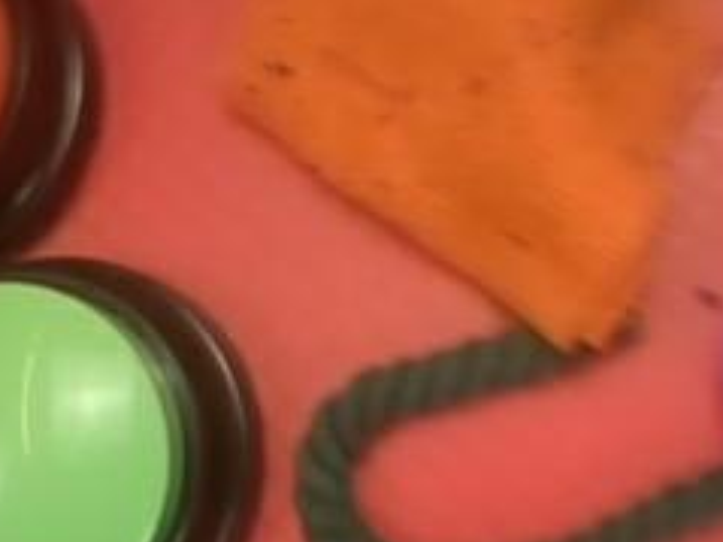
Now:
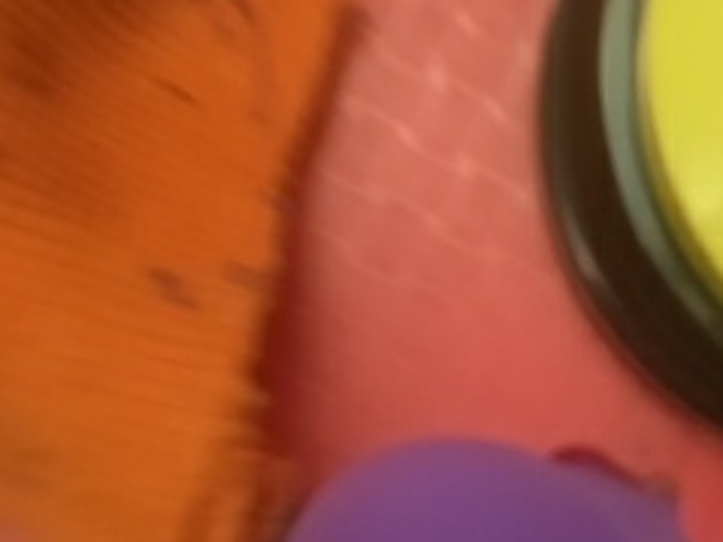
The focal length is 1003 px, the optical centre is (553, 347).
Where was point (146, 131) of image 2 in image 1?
[633, 78]
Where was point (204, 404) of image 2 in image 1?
[646, 215]
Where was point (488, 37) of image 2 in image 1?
out of view
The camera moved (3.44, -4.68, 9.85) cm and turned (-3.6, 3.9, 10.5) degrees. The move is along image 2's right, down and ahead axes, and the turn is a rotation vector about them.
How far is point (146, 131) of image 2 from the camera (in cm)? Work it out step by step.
Match in image 1: (633, 78)
Lens distortion: small
With the camera's turn undone = (633, 78) rotated by (3.6, -3.9, -10.5) degrees = (509, 6)
Shift in x = 509 − 146 = 363 px
Pixels from centre = 509 − 553 = -44 px
Depth = (focal length × move right − pixels from centre × move ahead) / shift = (1003 × 3.44 − (-44) × 9.85) / 363 = (3450.32 − (-433.4)) / 363 = 3883.72 / 363 = 10.7 cm
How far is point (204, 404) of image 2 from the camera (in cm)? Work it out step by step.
Match in image 1: (646, 215)
Lens distortion: small
With the camera's turn undone = (646, 215) rotated by (3.6, -3.9, -10.5) degrees = (547, 142)
Shift in x = 547 − 204 = 343 px
Pixels from centre = 547 − 553 = -6 px
Depth = (focal length × move right − pixels from centre × move ahead) / shift = (1003 × 3.44 − (-6) × 9.85) / 343 = (3450.32 − (-59.1)) / 343 = 3509.42 / 343 = 10.2 cm
